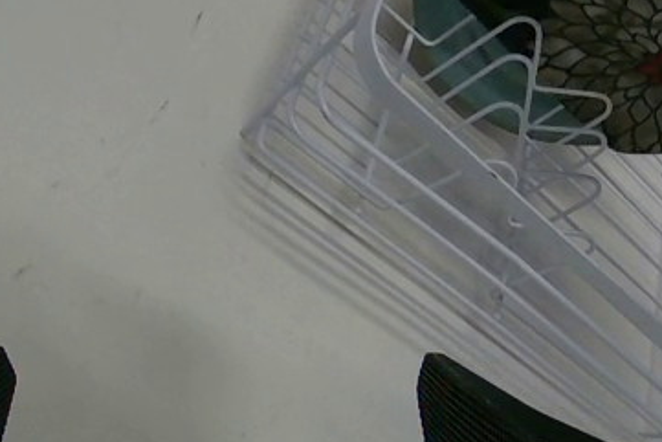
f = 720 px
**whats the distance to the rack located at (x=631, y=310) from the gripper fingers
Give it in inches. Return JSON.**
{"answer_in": 9.6}

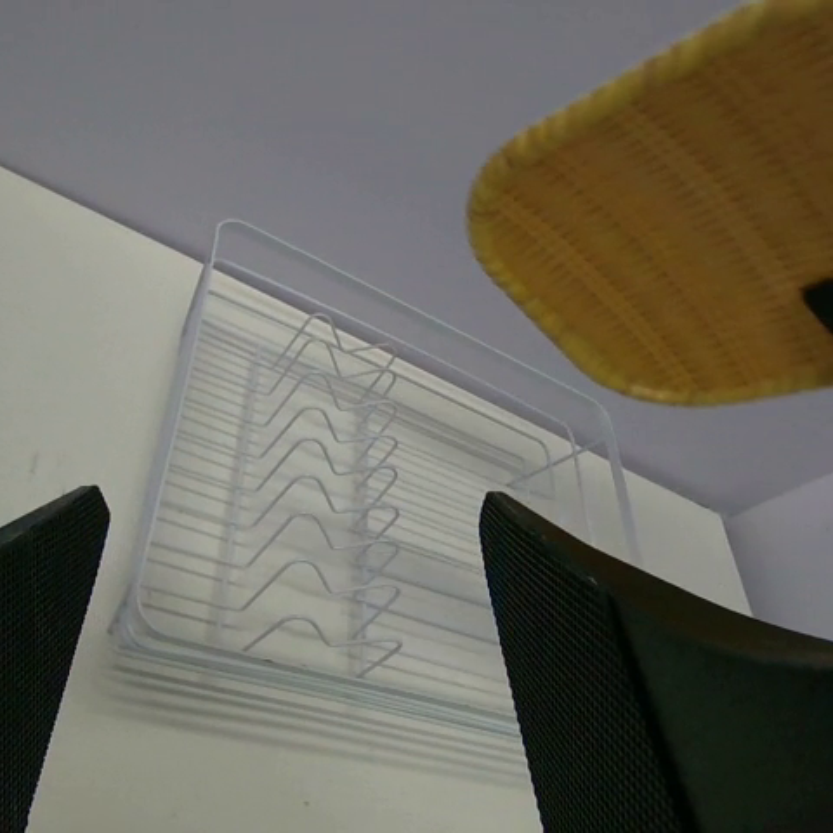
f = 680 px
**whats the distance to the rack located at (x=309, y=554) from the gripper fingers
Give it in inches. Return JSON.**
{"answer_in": 14.9}

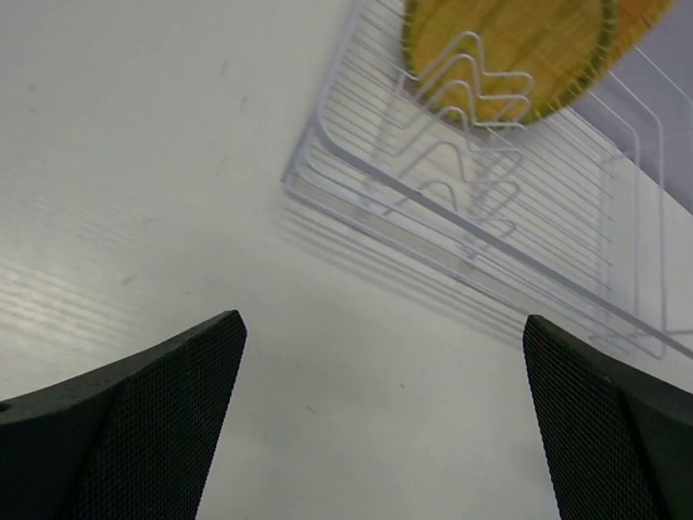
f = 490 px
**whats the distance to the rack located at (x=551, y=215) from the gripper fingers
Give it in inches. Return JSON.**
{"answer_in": 16.8}

